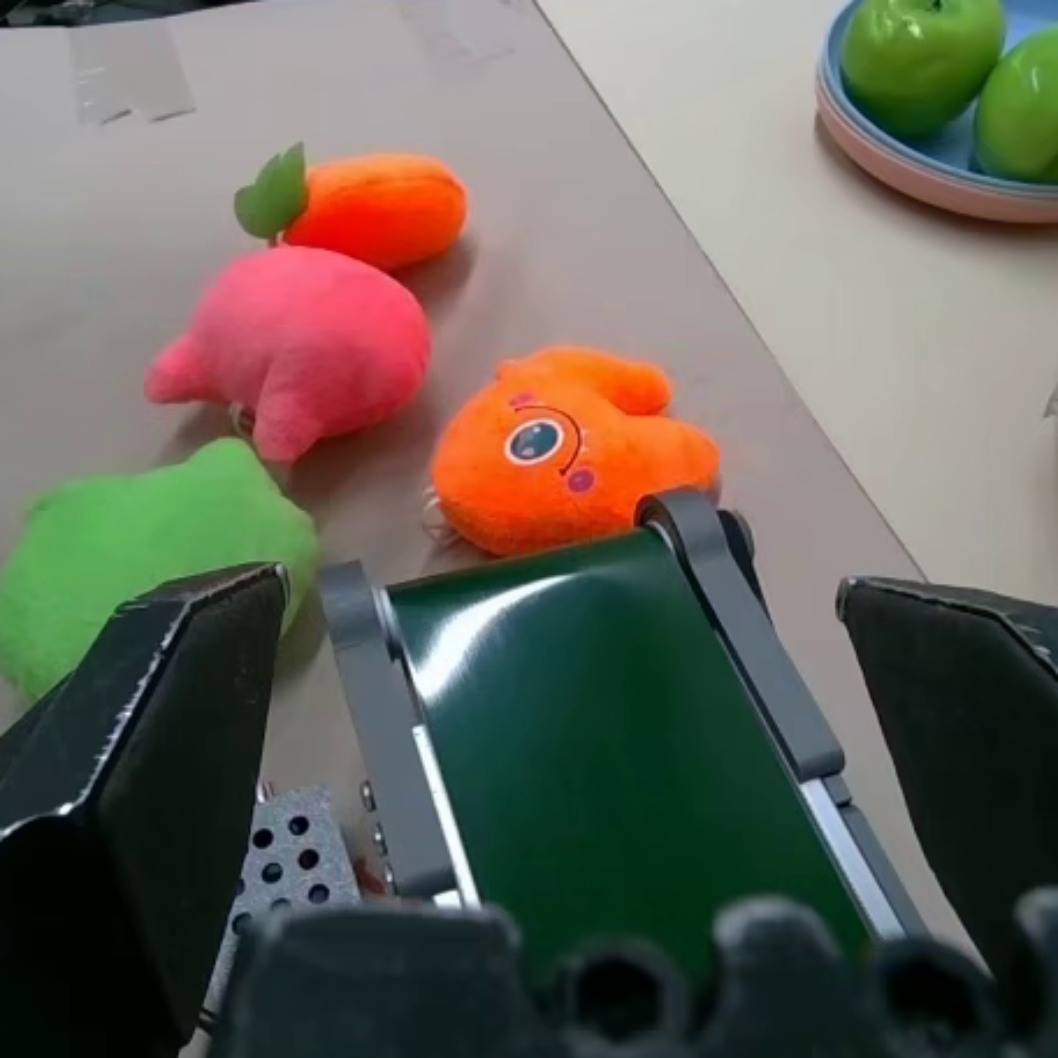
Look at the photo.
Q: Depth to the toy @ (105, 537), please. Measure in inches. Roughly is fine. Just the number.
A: 11
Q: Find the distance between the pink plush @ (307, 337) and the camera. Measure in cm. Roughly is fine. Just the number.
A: 32
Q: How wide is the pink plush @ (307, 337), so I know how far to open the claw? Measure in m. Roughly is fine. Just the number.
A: 0.08
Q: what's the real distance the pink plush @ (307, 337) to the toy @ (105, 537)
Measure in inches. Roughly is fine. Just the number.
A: 4
